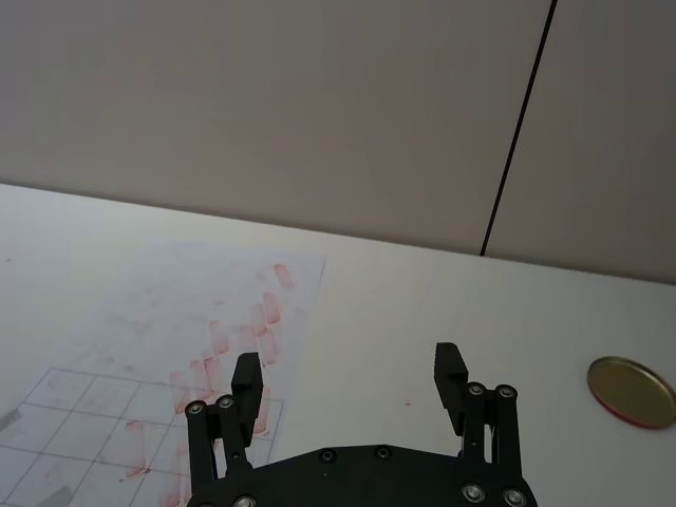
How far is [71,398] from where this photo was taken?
33.9cm

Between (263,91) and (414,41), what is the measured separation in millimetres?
171

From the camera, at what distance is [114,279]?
1.435 feet

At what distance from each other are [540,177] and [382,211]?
0.592 feet

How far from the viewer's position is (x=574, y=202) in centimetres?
46.3

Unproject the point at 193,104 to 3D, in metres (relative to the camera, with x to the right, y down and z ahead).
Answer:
(-0.172, -0.176, 0.485)

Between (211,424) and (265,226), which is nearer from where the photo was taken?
(211,424)

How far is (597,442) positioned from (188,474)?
331mm

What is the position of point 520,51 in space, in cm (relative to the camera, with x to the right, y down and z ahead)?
(17.4, -19.6, 39.8)

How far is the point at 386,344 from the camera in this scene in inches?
15.70

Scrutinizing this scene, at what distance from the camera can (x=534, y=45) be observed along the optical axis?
1.291 ft

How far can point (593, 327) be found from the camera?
1.414 feet

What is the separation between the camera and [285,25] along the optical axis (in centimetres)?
42.4

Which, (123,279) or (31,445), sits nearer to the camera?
(31,445)

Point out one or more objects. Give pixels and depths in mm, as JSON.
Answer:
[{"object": "small brass-coloured disc", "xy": [630, 390], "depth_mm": 378}]

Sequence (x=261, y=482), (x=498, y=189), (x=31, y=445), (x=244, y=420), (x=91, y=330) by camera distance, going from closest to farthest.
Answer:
(x=261, y=482)
(x=244, y=420)
(x=31, y=445)
(x=91, y=330)
(x=498, y=189)

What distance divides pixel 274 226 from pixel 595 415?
1.297 feet

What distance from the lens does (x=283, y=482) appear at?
4.14 inches
